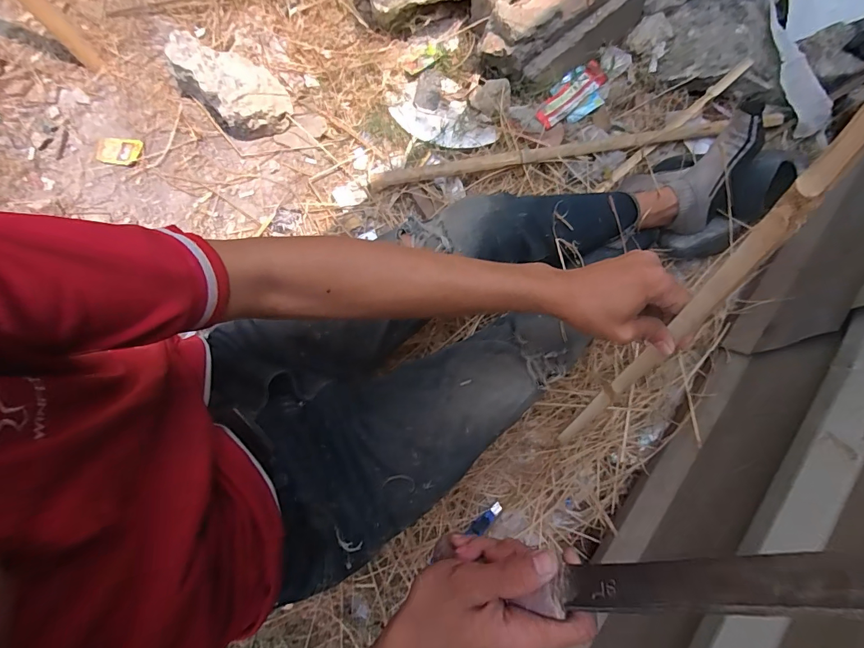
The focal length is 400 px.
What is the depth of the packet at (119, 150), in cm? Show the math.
Opposite edges: (96, 149), (141, 154)
Physical size ≈ 10.8 cm
Size in pixels = √((141 − 96)² + (154 − 149)²) = 45 px
Depth = focal length × physical size ÷ size in pixels = 400 × 10.8 ÷ 45 = 96.0 cm
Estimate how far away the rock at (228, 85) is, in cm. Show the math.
Opposite edges: (169, 33), (282, 131)
Physical size ≈ 35.6 cm
Size in pixels = √((282 − 169)² + (131 − 33)²) = 150 px
Depth = focal length × physical size ÷ size in pixels = 400 × 35.6 ÷ 150 = 94.9 cm
